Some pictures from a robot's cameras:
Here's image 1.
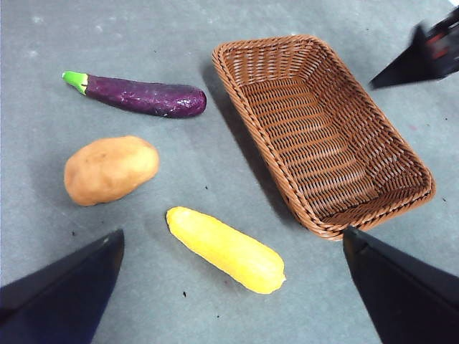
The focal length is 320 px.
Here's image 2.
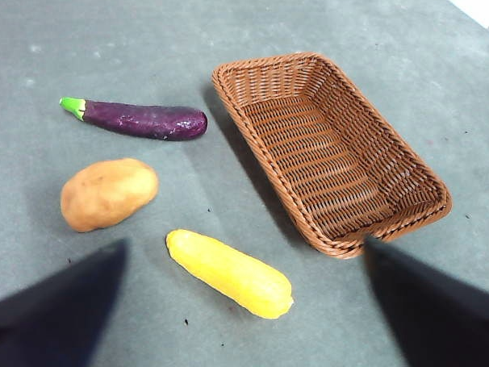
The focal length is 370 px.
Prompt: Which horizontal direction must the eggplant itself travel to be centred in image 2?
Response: right

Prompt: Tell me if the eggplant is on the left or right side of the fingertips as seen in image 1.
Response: left

